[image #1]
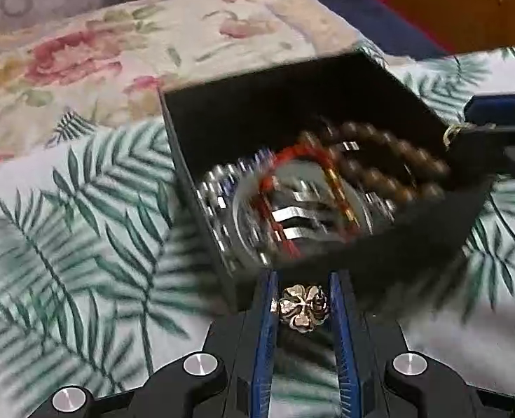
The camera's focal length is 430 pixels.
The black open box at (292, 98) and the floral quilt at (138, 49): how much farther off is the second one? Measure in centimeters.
74.2

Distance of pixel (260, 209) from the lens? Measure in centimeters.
20.5

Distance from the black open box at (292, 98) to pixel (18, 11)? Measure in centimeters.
194.5

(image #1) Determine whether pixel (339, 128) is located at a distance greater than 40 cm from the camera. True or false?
false

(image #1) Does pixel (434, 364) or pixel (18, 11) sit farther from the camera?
pixel (18, 11)

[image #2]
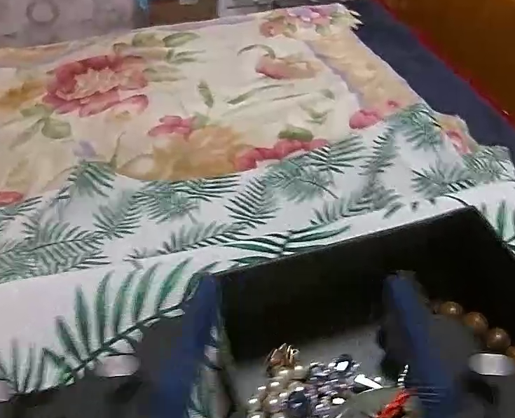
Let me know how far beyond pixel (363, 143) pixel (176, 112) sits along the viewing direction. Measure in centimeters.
17.6

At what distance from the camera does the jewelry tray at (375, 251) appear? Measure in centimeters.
17.6

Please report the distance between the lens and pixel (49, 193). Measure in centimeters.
63.8

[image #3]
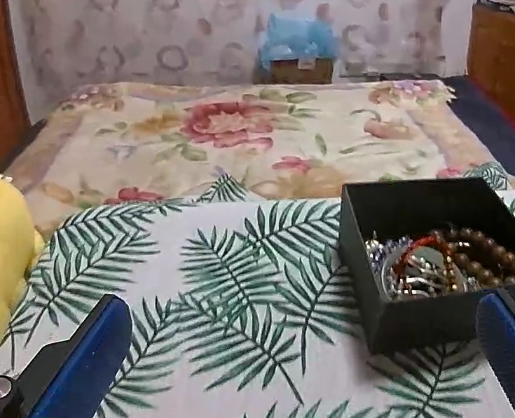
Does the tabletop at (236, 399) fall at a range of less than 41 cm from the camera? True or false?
true

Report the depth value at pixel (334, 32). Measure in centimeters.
201.6

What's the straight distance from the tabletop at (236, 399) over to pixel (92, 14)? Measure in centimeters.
210.1

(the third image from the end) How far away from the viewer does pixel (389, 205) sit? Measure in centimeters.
21.5

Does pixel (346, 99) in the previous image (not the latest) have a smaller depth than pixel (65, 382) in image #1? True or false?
false

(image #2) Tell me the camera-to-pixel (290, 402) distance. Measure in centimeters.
16.1

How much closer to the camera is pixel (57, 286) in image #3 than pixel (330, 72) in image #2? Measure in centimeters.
64.5

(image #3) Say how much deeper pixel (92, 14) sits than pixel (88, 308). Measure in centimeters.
155.5

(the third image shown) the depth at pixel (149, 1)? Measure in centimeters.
187.2

